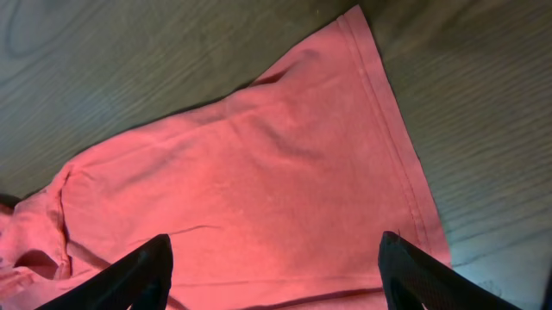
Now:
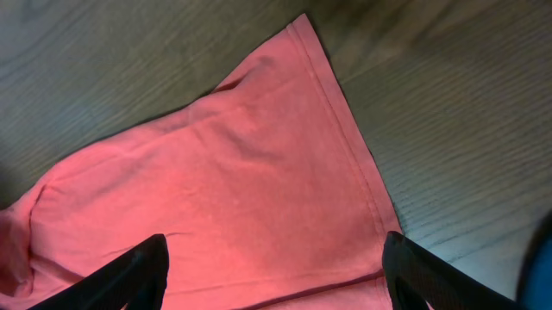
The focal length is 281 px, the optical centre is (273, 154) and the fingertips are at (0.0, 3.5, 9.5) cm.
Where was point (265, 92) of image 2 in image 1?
[308, 87]
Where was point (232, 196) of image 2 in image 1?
[266, 193]
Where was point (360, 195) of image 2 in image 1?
[403, 200]
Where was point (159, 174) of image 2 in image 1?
[192, 166]
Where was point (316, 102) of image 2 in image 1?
[364, 100]
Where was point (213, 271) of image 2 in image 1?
[241, 266]
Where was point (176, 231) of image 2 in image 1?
[205, 224]
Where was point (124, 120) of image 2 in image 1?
[143, 109]
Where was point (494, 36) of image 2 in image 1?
[534, 21]
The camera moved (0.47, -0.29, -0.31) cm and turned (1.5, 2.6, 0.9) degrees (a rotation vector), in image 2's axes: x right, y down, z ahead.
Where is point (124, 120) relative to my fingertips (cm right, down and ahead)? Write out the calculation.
Match in image 1: (143, 109)
Lens distortion: small
Corrected for the turn = (143, 109) rotated by (-1.5, -2.6, -0.9) degrees = (127, 118)
Shift in x = 127 - 124 = 3 px, too small to triangulate
Depth by eye: about 29.7 cm
Right of the camera: about -15.9 cm
Down from the camera: about -3.6 cm
Offset = (right, down, depth) - fingertips = (-15.9, -3.6, 29.7) - (0.0, 3.5, 9.5) = (-15.9, -7.1, 20.2) cm
Between the fingers? no
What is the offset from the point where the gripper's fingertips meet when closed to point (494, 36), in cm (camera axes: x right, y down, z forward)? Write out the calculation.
Match in image 1: (534, 21)
Lens distortion: small, but the point shifts too little to triangulate reliably
Depth by eye: about 18.6 cm
Right of the camera: about 14.8 cm
Down from the camera: about -7.9 cm
Offset = (right, down, depth) - fingertips = (14.8, -7.9, 18.6) - (0.0, 3.5, 9.5) = (14.8, -11.4, 9.1) cm
Between the fingers? no
